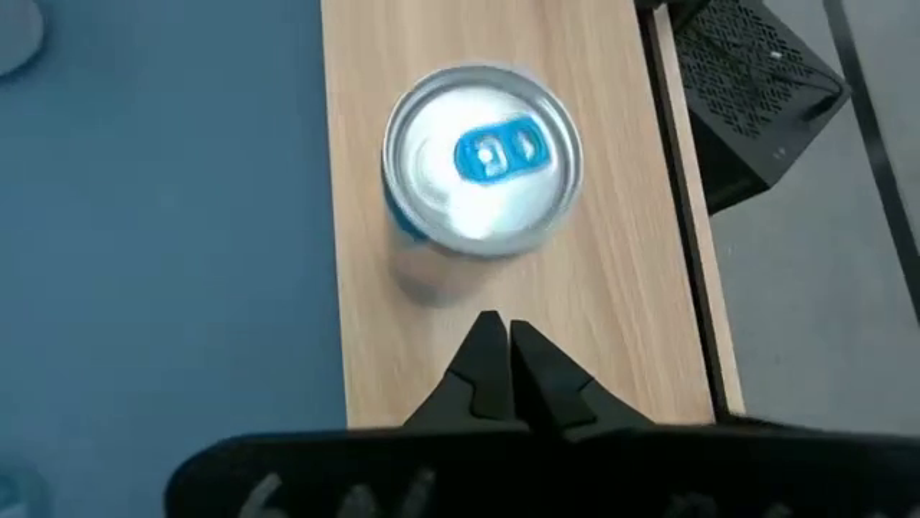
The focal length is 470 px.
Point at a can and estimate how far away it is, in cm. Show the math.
Position in the image: (480, 138)
Opposite edges: (385, 190), (581, 171)
Span in the image = √((581 - 385)² + (190 - 171)²) = 197 px
True span ≈ 5.3 cm
Distance from the camera = focal length · true span / span in the image = 470 · 5.3 / 197 = 12.6 cm
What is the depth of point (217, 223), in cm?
27.7
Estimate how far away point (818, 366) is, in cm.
124.2
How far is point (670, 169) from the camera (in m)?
0.306
